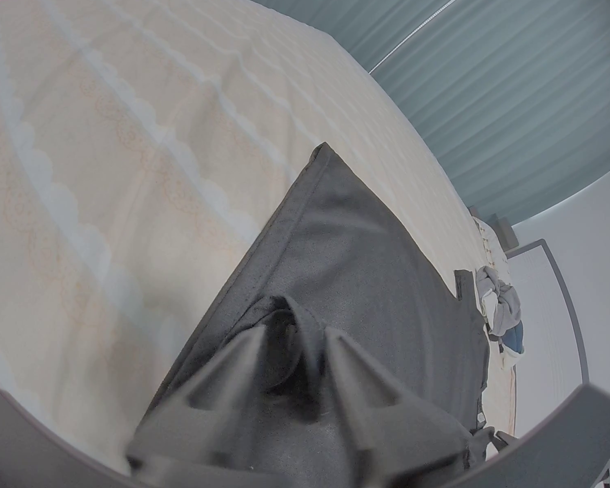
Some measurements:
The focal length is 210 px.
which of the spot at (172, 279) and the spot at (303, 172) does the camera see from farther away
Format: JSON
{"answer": "spot at (303, 172)"}
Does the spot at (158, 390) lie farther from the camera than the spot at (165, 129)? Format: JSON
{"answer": false}
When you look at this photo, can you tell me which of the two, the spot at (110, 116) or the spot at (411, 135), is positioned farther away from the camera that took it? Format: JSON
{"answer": "spot at (411, 135)"}
